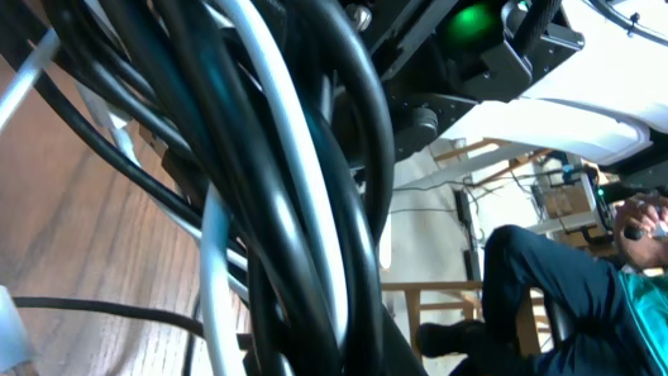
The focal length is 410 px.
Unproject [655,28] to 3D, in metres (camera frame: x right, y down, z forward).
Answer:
(0.211, -0.105, 0.268)

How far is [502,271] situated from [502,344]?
25.2 cm

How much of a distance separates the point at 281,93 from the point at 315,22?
0.01 metres

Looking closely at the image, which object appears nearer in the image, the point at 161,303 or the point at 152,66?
the point at 152,66

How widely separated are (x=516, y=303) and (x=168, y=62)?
1.40 m

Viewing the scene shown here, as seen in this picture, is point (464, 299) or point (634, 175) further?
point (464, 299)

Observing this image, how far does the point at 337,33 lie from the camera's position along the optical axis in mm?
62

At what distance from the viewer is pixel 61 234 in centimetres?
22.7

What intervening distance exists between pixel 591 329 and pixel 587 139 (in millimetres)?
1247

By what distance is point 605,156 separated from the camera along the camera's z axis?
36.6 centimetres

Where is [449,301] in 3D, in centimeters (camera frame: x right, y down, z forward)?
(49.9, 49.1, 179.7)

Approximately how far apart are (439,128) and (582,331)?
53.16 inches

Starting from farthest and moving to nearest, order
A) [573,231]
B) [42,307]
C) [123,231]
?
[573,231]
[123,231]
[42,307]

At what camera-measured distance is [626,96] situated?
0.965ft

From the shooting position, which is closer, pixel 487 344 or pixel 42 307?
pixel 42 307

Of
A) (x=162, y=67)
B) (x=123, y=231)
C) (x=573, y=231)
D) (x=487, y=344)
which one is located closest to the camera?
(x=162, y=67)

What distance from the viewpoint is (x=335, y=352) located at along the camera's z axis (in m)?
0.06

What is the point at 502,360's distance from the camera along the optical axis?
1246mm

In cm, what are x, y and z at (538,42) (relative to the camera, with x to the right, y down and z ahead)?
(10.7, -7.6, 21.4)

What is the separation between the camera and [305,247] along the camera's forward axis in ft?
0.20

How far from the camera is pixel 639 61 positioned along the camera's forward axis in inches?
10.56

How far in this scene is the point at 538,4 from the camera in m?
0.20

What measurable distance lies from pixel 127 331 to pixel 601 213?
167.3 centimetres
